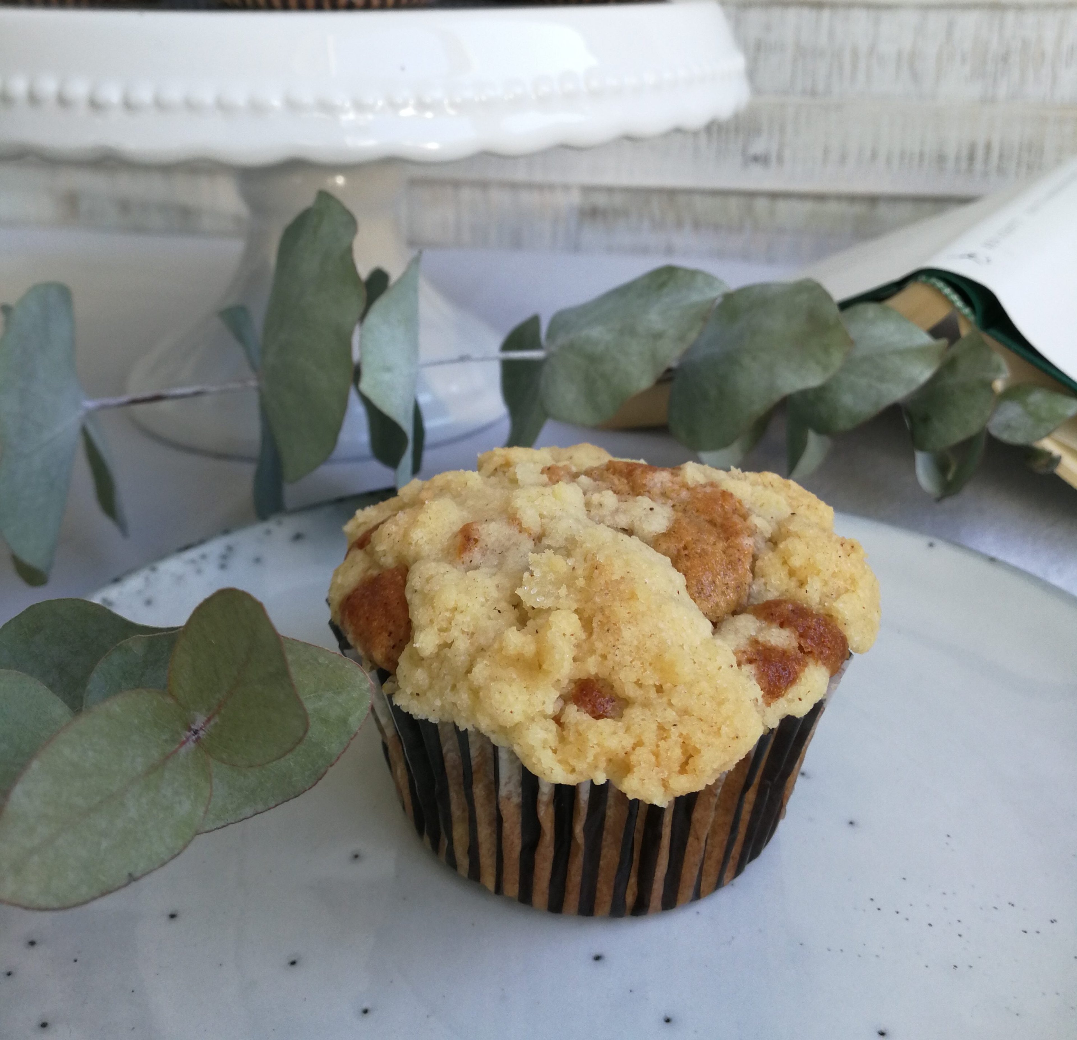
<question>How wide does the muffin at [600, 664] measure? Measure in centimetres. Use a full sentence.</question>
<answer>For the muffin at [600, 664], the width is 7.3 centimetres.</answer>
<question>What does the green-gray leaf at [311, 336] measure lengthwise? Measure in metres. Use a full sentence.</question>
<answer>The longest side of the green-gray leaf at [311, 336] is approximately 0.047 metres.</answer>
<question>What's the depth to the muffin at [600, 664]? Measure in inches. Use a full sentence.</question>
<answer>The distance between the lens and the muffin at [600, 664] is 8.3 inches.</answer>
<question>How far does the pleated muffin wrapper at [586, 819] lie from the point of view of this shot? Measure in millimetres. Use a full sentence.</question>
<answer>The range from the camera to the pleated muffin wrapper at [586, 819] is 221 millimetres.</answer>
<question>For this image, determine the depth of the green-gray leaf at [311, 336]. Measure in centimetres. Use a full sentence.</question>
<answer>From the viewpoint of this photo, the green-gray leaf at [311, 336] is 25.8 centimetres away.</answer>
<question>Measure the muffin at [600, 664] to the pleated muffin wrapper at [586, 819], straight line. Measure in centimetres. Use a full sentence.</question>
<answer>The actual distance between the muffin at [600, 664] and the pleated muffin wrapper at [586, 819] is close to 2.5 centimetres.</answer>
